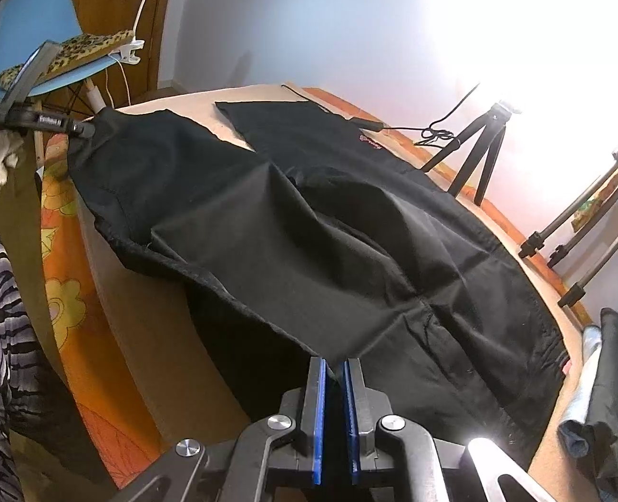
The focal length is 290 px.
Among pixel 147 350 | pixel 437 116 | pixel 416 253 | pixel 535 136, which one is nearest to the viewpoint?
pixel 147 350

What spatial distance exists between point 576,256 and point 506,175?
21.2 cm

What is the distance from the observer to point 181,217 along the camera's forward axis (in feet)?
0.722

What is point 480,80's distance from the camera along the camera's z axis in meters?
0.392

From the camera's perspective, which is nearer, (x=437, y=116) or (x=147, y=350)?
(x=147, y=350)

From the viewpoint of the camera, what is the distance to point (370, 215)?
0.938 feet

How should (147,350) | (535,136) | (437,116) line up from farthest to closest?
(437,116)
(535,136)
(147,350)

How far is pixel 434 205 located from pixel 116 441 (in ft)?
1.385

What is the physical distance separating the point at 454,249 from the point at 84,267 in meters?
0.368

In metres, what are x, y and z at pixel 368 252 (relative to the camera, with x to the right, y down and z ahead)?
(0.053, 0.001, 0.261)

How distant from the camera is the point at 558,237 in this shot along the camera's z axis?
15.78 inches

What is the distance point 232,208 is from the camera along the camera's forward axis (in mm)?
249

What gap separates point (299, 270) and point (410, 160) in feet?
1.209

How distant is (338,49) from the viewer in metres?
0.649

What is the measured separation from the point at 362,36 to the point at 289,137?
429 mm

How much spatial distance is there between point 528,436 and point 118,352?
0.355m

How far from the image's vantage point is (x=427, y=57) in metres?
0.494

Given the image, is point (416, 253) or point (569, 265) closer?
point (416, 253)

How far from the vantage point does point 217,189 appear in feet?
0.835

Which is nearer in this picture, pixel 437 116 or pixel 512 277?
pixel 512 277

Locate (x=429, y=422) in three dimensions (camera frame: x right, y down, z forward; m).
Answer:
(0.086, 0.122, 0.175)

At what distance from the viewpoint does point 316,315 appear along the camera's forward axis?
218 mm

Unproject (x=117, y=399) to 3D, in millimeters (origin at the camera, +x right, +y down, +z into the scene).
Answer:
(-128, 90, 145)
